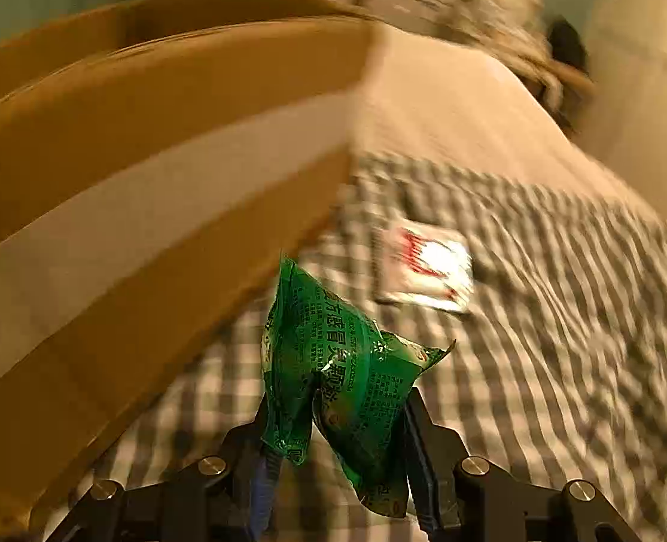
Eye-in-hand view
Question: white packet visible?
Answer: Yep

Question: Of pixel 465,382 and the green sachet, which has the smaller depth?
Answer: The green sachet

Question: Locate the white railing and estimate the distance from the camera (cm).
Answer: No white railing in this image

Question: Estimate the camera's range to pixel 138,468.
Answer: 13.2 centimeters

